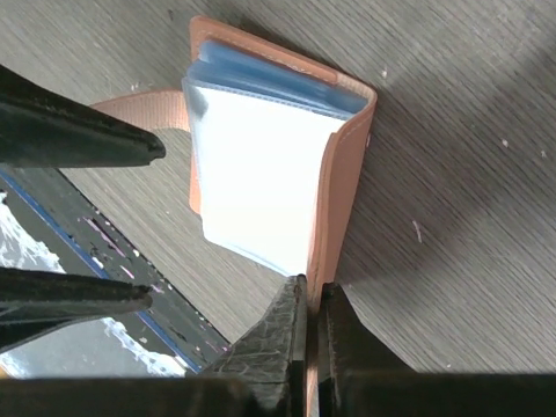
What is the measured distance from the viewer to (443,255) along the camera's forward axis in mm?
187

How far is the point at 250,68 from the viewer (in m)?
0.18

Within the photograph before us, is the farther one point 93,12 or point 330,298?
point 93,12

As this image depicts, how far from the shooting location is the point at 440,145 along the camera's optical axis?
0.540 ft

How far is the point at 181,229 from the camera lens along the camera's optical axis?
0.29 m

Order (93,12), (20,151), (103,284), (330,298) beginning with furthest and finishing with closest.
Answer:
(93,12), (20,151), (103,284), (330,298)

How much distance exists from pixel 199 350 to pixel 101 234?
0.10m

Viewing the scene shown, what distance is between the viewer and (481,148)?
0.513 feet

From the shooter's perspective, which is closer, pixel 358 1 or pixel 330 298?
pixel 330 298

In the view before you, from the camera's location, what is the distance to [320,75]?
176 millimetres

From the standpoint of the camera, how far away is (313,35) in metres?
0.17

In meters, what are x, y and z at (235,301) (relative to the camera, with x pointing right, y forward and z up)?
(-0.024, 0.293, -0.054)

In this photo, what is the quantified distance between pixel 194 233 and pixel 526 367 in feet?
0.59

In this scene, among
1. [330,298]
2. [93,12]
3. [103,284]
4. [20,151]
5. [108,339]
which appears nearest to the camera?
[330,298]

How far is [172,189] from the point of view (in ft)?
0.90

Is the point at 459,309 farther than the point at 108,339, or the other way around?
the point at 108,339

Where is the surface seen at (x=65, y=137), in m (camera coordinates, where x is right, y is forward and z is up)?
(-0.069, 0.171, 0.023)

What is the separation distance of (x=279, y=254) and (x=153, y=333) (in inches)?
7.54

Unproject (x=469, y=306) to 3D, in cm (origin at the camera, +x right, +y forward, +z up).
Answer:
(7.6, 19.1, -3.9)

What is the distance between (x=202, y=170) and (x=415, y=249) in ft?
0.31

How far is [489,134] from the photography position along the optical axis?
15.3 centimetres

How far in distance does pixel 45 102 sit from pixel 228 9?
0.07 metres

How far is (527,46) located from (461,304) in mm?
102
